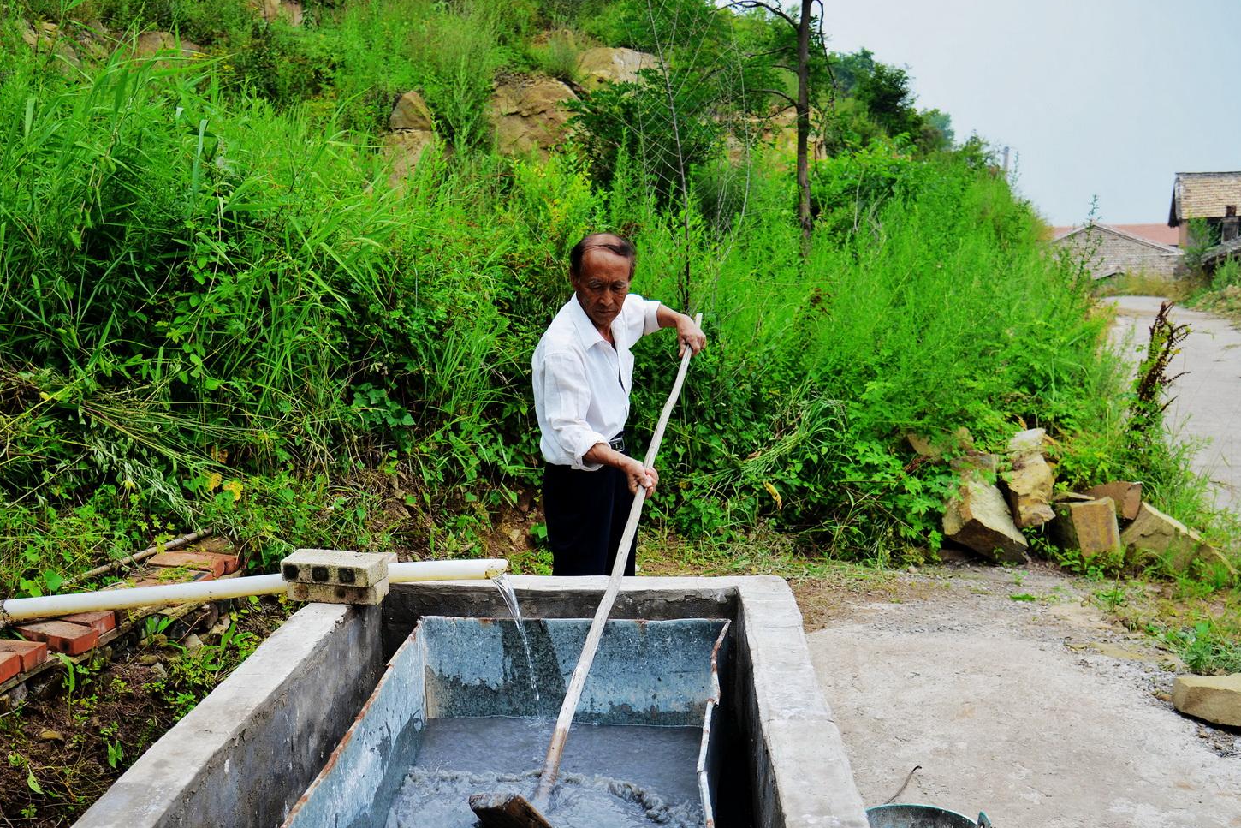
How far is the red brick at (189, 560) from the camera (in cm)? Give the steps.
Edge pixels: (147, 560), (238, 568)
True size ≈ 31.3 cm
Apparent size = √((238 − 147)² + (568 − 560)²) = 91 px
Focal length ≈ 1040 px
Distance = focal length × true size ÷ apparent size = 1040 × 31.3 ÷ 91 = 357.7 cm
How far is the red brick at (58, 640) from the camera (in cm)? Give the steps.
Edge pixels: (16, 628), (97, 644)
True size ≈ 24.4 cm
Apparent size = √((97 − 16)² + (644 − 628)²) = 83 px
Distance = focal length × true size ÷ apparent size = 1040 × 24.4 ÷ 83 = 305.7 cm
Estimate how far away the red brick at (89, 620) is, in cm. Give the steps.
Edge pixels: (60, 619), (116, 615)
True size ≈ 17.4 cm
Apparent size = √((116 − 60)² + (619 − 615)²) = 56 px
Distance = focal length × true size ÷ apparent size = 1040 × 17.4 ÷ 56 = 323.1 cm
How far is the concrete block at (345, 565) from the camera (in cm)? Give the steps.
Edge pixels: (281, 565), (388, 570)
True size ≈ 29.6 cm
Apparent size = √((388 − 281)² + (570 − 565)²) = 107 px
Distance = focal length × true size ÷ apparent size = 1040 × 29.6 ÷ 107 = 287.7 cm
